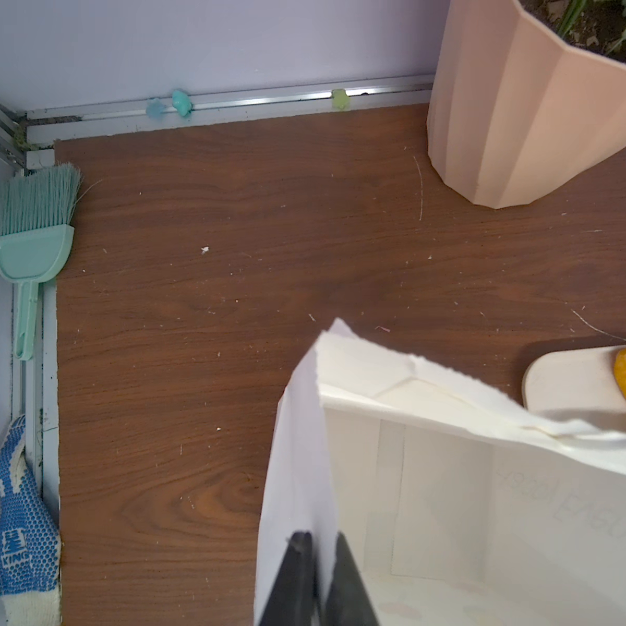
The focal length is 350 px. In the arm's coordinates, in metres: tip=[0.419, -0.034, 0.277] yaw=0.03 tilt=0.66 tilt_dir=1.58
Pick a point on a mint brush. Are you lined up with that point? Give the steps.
Mint brush: pixel (33, 244)
Where the gripper would land if lowered vertically: (312, 530)
Offset right in the picture ~ -0.305 m
Offset up in the picture ~ 0.196 m
Picture right, in the arm's axes = (cos(yaw), sin(yaw)) = (cos(0.03), sin(0.03)) = (1.000, 0.030)
Picture up, in the arm's axes = (-sin(yaw), cos(yaw)) = (-0.030, 1.000)
Move = offset right * picture right + offset up * picture up = -0.305 * (1.000, 0.030) + 0.196 * (-0.030, 1.000) = (-0.311, 0.187) m
Target = tip + move = (0.419, -0.034) + (-0.311, 0.187) = (0.108, 0.153) m
Distance to move = sqrt((-0.311)**2 + 0.187**2) = 0.363 m
Lined up (within 0.02 m)? 0.363 >= 0.02, so no
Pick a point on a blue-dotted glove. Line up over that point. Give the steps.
Blue-dotted glove: pixel (25, 531)
Where the gripper would land if lowered vertically: (312, 530)
Offset right in the picture ~ -0.281 m
Offset up in the picture ~ -0.083 m
Picture right, in the arm's axes = (cos(yaw), sin(yaw)) = (cos(0.03), sin(0.03)) = (1.000, 0.030)
Picture up, in the arm's axes = (-sin(yaw), cos(yaw)) = (-0.030, 1.000)
Move = offset right * picture right + offset up * picture up = -0.281 * (1.000, 0.030) + (-0.083) * (-0.030, 1.000) = (-0.279, -0.091) m
Target = tip + move = (0.419, -0.034) + (-0.279, -0.091) = (0.140, -0.125) m
Distance to move = sqrt((-0.279)**2 + (-0.091)**2) = 0.293 m
Lined up to begin with (within 0.02 m)? 0.293 >= 0.02, so no
